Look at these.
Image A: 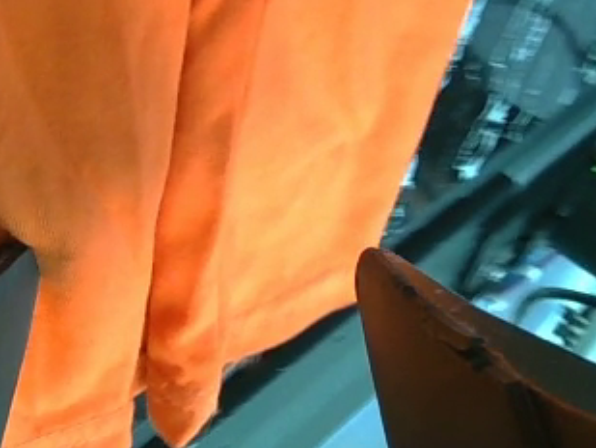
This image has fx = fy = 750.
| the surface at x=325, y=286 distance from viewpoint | 25 cm |
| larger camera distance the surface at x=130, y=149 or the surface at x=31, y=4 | the surface at x=130, y=149 |
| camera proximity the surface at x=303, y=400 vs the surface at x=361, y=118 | the surface at x=361, y=118 |
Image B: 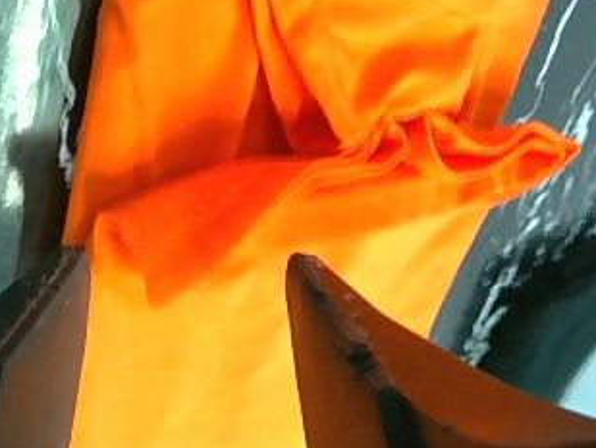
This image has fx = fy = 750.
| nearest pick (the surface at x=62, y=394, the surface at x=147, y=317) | the surface at x=62, y=394 |
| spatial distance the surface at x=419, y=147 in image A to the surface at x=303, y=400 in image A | 14 cm |
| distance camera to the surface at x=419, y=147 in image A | 28 cm |
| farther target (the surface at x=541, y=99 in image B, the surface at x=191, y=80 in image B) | the surface at x=541, y=99 in image B |
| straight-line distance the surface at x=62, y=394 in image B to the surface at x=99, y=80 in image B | 8 cm |
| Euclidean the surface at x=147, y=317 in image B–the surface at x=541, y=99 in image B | 26 cm |
